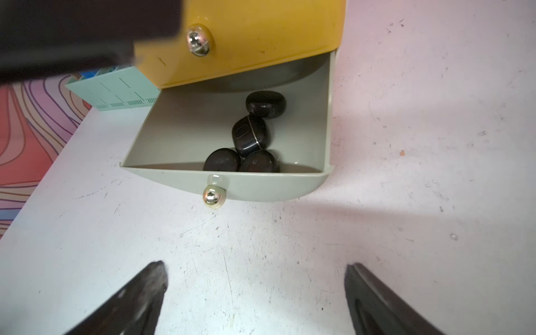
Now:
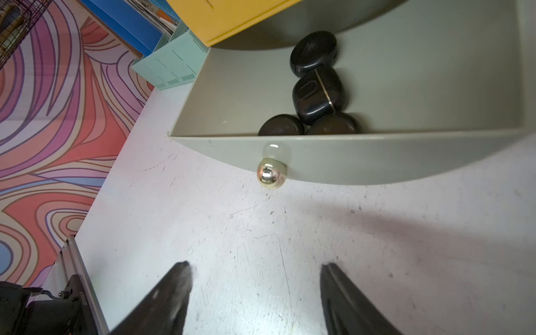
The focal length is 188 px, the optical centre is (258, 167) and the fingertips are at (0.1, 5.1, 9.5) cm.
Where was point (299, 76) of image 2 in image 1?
[237, 118]
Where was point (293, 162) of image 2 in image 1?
[231, 187]
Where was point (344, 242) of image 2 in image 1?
[270, 244]
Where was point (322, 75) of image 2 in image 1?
[253, 122]
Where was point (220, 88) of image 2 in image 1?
[171, 123]
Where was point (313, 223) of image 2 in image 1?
[249, 233]
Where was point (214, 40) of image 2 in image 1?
[165, 85]
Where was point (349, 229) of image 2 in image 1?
[273, 234]
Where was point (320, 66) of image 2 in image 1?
[251, 114]
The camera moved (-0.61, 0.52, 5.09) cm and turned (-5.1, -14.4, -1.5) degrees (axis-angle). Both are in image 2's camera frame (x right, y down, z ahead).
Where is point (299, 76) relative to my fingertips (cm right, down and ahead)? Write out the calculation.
Match in image 1: (237, 118)
Lens distortion: small
With the camera's turn undone = (237, 118) rotated by (5.1, 14.4, 1.5) degrees = (286, 99)
Shift in y = 99 - 76 = 23 px
Pixels from centre = 99 - 167 = -68 px
Depth = (focal length * move down - pixels from centre * move ahead) / shift = (188 * 0.52 - (-68) * 5.09) / 23 = (97.76 - (-346.12)) / 23 = 443.88 / 23 = 19.3 cm
Right of the camera: about 4.2 cm
Down from the camera: about -8.7 cm
From the fingertips = (right, down, depth) - fingertips = (4.2, -8.7, 19.3) - (0.1, 5.1, 9.5) = (4.1, -13.8, 9.8) cm
Between the fingers? no
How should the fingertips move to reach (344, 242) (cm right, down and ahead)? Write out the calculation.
Match in image 1: (270, 244)
Lens distortion: small
With the camera's turn undone = (270, 244) rotated by (5.1, 14.4, 1.5) degrees = (316, 229)
Shift in x = 316 - 344 = -28 px
Pixels from centre = 316 - 258 = 58 px
Depth = (focal length * move right - pixels from centre * move ahead) / shift = (188 * (-0.61) - 58 * 5.09) / (-28) = (-114.68 - 295.22) / (-28) = -409.9 / (-28) = 14.6 cm
Right of the camera: about 6.7 cm
Down from the camera: about 5.4 cm
From the fingertips = (right, down, depth) - fingertips = (6.7, 5.4, 14.6) - (0.1, 5.1, 9.5) = (6.6, 0.3, 5.1) cm
Between the fingers? no
